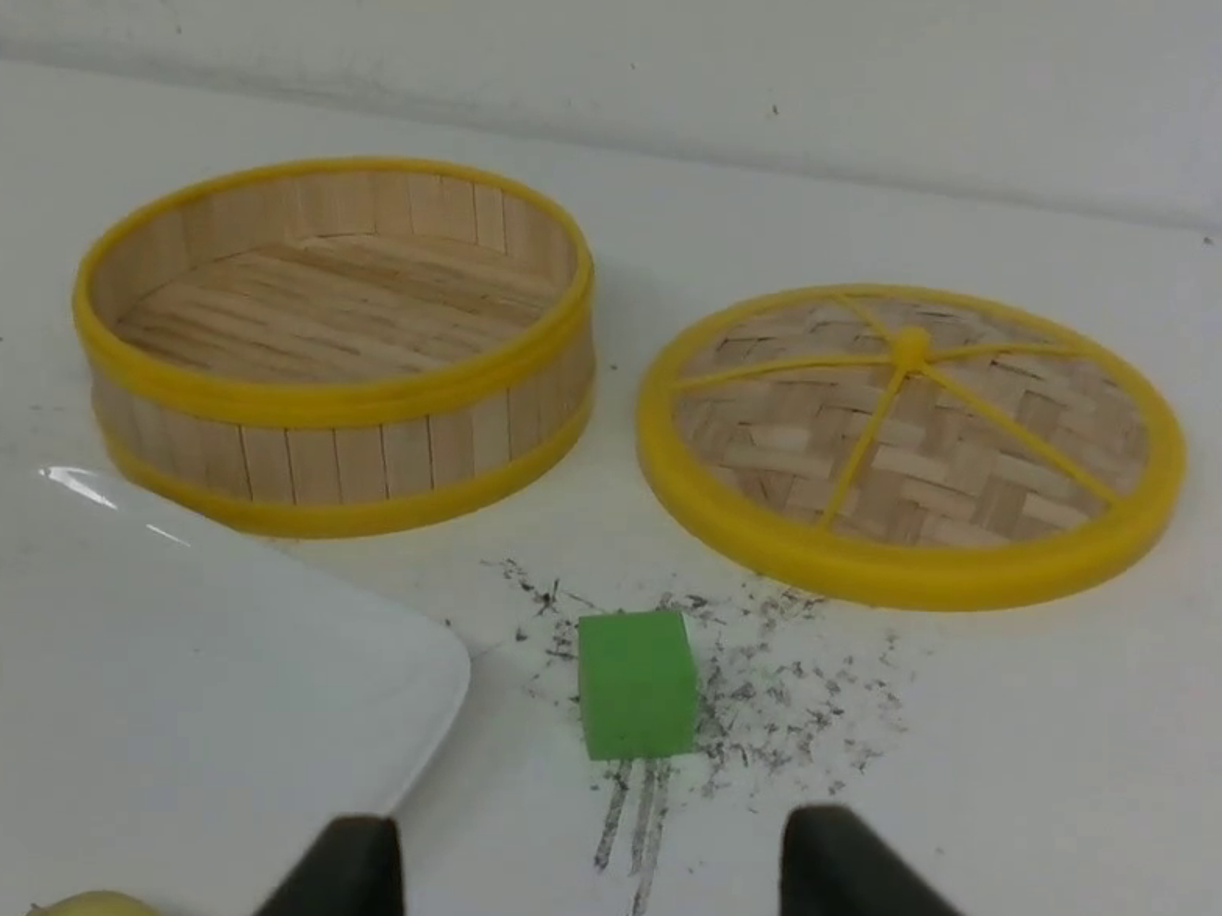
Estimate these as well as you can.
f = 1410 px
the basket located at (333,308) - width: 20.2 cm
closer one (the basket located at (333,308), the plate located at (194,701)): the plate
